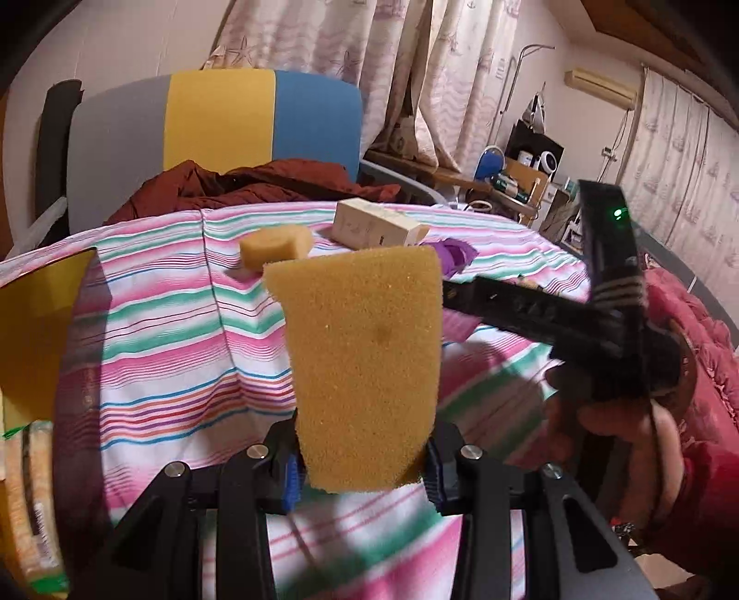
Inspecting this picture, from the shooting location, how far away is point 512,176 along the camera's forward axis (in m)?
1.89

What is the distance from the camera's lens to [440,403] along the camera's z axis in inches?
7.14

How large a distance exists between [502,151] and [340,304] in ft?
8.72

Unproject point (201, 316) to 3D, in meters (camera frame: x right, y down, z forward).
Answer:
(-0.127, -0.005, 0.196)

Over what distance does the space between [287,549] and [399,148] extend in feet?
4.98

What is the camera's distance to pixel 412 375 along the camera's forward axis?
0.08 meters

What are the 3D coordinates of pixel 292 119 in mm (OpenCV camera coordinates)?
(-248, -718, 790)

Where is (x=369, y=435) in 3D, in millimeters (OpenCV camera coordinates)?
(2, 36, 84)

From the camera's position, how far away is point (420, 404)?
0.272 feet

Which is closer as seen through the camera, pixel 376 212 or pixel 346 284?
pixel 346 284

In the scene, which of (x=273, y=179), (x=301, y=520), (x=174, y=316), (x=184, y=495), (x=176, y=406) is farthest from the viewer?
(x=273, y=179)

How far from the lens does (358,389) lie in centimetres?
8.1

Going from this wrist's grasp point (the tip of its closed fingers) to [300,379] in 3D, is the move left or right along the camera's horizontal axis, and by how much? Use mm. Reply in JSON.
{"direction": "left", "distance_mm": 18}

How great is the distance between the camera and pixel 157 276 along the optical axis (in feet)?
0.73

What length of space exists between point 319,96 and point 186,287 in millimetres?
1003

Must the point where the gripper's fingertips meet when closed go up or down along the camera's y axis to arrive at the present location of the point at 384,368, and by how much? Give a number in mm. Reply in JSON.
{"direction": "up", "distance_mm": 22}

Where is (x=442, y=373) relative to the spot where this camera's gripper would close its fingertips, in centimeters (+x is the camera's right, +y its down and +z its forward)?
(6.0, 0.3, 7.3)

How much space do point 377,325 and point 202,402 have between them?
0.13 metres

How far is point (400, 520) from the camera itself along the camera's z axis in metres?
0.12

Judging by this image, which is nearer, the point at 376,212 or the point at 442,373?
the point at 442,373

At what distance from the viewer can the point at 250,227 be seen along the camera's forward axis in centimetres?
33.7

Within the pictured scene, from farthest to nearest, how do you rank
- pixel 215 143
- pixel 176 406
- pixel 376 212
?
pixel 215 143, pixel 376 212, pixel 176 406

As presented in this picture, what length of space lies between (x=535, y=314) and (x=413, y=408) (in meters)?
0.08

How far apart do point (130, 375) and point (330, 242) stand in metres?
0.27

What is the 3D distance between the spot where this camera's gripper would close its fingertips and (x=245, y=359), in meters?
0.09

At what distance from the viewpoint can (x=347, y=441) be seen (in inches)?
3.34

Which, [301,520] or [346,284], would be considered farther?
[301,520]
